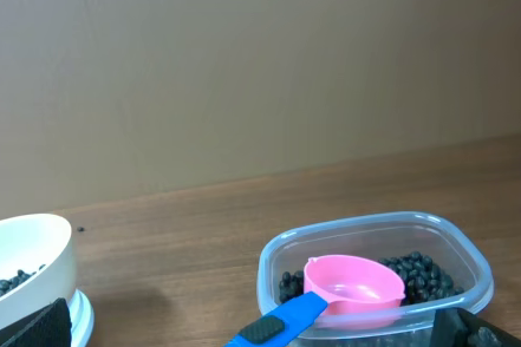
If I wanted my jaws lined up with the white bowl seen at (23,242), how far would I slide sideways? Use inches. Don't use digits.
Left: ten inches.

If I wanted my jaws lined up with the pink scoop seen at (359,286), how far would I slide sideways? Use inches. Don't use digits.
Right: three inches.

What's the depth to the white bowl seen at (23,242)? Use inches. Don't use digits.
Sixteen inches.

